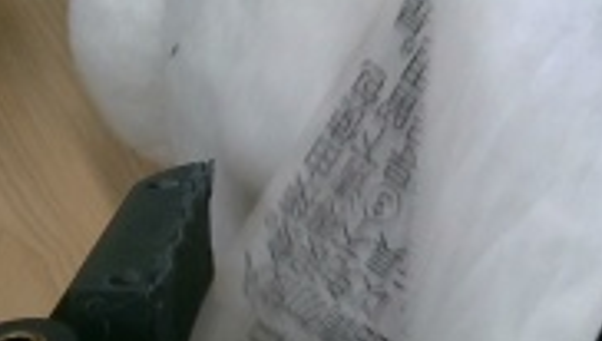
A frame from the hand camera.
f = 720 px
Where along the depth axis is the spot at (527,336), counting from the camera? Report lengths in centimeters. Approximately 7.2 cm.
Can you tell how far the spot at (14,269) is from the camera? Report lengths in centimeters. Approximately 24.6 cm.
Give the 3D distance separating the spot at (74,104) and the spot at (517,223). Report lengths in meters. Approximately 0.242 m.
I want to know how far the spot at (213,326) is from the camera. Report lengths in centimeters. Approximately 9.6 cm.
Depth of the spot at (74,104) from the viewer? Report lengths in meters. Approximately 0.286 m.
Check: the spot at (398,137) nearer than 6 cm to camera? No.
